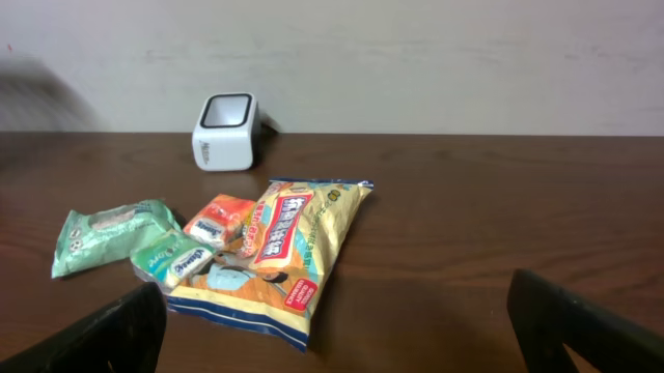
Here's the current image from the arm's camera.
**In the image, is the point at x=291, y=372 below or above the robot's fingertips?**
below

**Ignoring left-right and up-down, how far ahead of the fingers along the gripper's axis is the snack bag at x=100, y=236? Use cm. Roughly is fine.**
21

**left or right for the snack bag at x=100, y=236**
left

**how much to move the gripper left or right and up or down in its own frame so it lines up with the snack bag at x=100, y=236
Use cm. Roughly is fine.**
left 23; down 12

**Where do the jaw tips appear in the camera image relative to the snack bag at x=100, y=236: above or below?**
below

